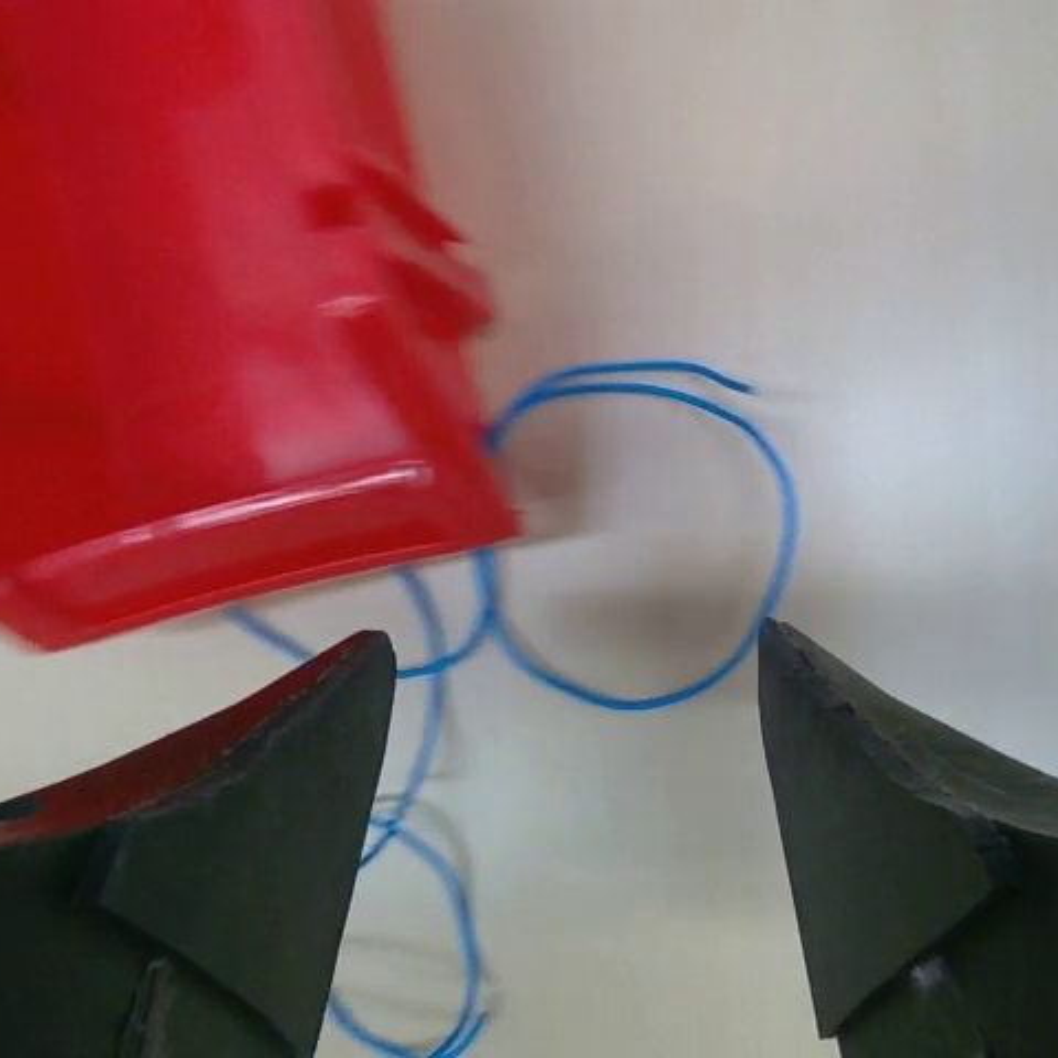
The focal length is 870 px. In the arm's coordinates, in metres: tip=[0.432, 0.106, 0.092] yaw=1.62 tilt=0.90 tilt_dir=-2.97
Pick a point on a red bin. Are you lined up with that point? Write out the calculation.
Red bin: at (139, 265)
Spot straight below the gripper: (628, 616)
Error right in the picture ≈ -0.124 m
Error up in the picture ≈ 0.092 m
Picture right, in the arm's axes = (cos(yaw), sin(yaw)) = (cos(1.62), sin(1.62)) = (-0.049, 0.999)
Picture up, in the arm's axes = (-sin(yaw), cos(yaw)) = (-0.999, -0.049)
Move = error right × picture right + error up × picture up = -0.124 × (-0.049, 0.999) + 0.092 × (-0.999, -0.049) = (-0.086, -0.128) m
New position = tip + move = (0.432, 0.106) + (-0.086, -0.128) = (0.346, -0.022) m
Distance to move = √((-0.086)² + (-0.128)²) = 0.154 m
Lined up (within 0.02 m)? 0.154 ≥ 0.02, so no
